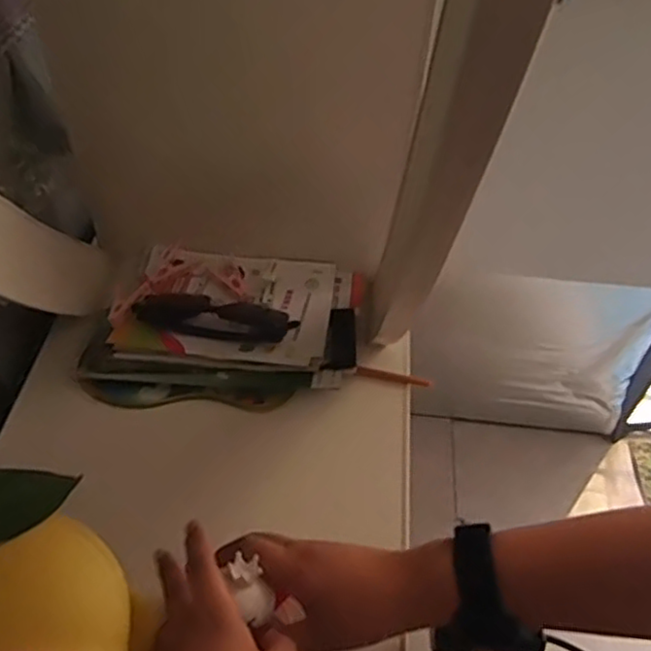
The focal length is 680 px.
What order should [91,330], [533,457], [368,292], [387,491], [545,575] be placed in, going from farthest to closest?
[533,457] > [368,292] > [91,330] > [387,491] > [545,575]

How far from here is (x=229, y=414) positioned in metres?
0.57

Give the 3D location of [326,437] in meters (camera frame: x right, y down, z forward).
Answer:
(0.001, 0.091, 0.551)

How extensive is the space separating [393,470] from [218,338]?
0.19 meters

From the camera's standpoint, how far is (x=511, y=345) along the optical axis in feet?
4.42

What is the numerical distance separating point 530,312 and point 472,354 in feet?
0.50

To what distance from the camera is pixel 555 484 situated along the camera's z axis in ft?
4.63

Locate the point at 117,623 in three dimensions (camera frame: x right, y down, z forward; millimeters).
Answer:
(-103, 147, 336)

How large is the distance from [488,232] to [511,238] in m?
0.05

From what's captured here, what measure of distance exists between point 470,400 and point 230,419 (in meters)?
0.96

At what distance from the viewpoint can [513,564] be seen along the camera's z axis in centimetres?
38.8

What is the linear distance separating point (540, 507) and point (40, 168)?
115.6cm

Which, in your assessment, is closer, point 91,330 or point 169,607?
point 169,607

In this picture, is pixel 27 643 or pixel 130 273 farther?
pixel 130 273

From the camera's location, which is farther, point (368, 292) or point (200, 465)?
point (368, 292)

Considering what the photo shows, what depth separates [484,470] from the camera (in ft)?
4.60

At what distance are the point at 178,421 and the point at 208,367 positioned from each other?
53 millimetres

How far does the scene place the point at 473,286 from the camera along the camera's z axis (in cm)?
129.0

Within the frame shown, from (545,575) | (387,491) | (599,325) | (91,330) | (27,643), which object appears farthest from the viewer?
(599,325)

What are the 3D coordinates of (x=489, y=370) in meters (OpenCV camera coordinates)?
(0.337, 0.093, 1.396)

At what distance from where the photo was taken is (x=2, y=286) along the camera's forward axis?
18.23 inches

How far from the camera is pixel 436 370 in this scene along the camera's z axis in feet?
4.64

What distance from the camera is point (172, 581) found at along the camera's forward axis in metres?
0.40
